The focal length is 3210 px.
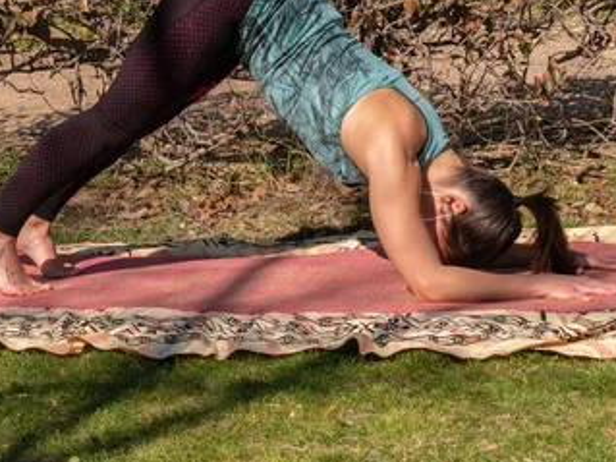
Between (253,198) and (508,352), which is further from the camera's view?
(253,198)

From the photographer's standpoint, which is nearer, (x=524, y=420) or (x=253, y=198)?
(x=524, y=420)

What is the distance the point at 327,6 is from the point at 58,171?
1013 mm

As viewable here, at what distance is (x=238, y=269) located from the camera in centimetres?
1134

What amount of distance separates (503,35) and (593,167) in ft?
2.82

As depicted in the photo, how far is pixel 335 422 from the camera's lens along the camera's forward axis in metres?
8.60

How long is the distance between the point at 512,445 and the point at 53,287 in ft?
10.4

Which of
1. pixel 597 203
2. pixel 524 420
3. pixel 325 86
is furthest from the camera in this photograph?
pixel 597 203

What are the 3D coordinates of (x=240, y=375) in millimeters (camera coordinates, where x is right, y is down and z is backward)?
(-196, 421, -9347)

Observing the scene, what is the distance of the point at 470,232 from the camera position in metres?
9.98

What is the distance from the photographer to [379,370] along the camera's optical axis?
9291 millimetres

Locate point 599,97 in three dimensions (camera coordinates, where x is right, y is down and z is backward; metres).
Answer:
(1.48, -0.67, -16.24)

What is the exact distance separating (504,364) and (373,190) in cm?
71

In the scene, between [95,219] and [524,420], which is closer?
[524,420]

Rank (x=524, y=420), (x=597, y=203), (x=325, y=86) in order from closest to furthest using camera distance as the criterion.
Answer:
(x=524, y=420) → (x=325, y=86) → (x=597, y=203)

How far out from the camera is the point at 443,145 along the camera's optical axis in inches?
397

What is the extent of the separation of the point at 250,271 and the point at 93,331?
1.54 m

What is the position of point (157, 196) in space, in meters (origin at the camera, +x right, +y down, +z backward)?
(-0.68, -0.16, -14.48)

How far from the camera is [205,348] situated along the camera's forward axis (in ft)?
31.4

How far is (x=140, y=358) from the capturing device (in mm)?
9653

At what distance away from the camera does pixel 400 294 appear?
10518 mm

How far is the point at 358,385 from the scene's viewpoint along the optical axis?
9078 millimetres

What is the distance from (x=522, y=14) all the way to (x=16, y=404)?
537 centimetres
